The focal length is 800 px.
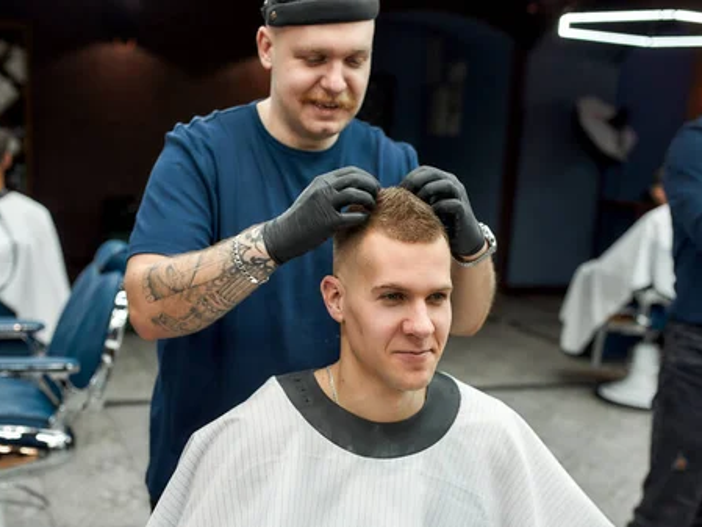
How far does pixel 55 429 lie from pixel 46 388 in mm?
323

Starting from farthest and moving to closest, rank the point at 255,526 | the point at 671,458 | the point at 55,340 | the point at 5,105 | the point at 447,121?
1. the point at 447,121
2. the point at 5,105
3. the point at 55,340
4. the point at 671,458
5. the point at 255,526

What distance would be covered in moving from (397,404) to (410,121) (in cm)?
630

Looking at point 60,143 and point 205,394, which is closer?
point 205,394

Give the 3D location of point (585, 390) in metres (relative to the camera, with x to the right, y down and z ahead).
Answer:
(1.35, 0.73, 4.57)

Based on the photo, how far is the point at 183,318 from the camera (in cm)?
114

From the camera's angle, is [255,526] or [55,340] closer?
[255,526]

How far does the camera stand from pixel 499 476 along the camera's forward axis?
1.24 metres

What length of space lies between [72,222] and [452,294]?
5768mm

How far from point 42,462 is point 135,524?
846 mm

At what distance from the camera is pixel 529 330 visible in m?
6.07

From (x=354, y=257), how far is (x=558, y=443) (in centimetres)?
280

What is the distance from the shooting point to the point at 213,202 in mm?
1237

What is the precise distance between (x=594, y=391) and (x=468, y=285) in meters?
3.57

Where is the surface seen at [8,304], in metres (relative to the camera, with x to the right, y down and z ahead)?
(-1.29, 0.15, 3.01)

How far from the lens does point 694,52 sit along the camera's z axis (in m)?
7.47

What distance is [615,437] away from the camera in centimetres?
379

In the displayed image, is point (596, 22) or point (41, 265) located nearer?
point (41, 265)

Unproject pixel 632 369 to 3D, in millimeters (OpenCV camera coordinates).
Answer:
(1589, 600, 4486)

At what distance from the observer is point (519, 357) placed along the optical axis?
5.21 metres

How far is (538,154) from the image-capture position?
24.7 feet

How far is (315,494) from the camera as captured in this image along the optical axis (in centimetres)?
116

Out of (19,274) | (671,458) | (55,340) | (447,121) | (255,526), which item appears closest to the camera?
(255,526)
